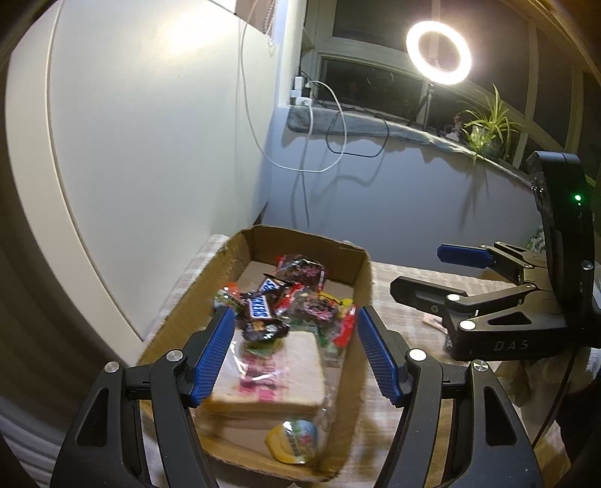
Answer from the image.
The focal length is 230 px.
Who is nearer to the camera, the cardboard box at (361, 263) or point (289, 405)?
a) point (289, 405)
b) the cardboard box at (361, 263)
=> a
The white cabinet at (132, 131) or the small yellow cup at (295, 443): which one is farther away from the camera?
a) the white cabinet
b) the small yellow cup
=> a
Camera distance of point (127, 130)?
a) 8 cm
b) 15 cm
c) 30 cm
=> b
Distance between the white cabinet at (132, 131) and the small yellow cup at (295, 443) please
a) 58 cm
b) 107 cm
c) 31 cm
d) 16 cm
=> c
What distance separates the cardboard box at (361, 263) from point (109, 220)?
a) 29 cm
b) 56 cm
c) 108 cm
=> a
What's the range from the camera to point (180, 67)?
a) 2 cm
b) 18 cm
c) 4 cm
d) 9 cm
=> b
